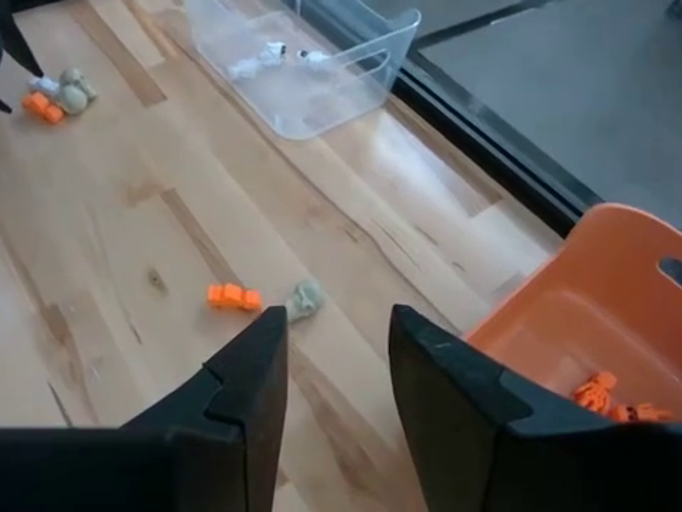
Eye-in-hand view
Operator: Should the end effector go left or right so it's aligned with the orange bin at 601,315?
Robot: right
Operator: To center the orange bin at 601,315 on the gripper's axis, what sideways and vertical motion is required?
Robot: 19.3 cm right, then 9.5 cm down
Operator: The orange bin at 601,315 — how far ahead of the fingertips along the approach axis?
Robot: 18.7 cm
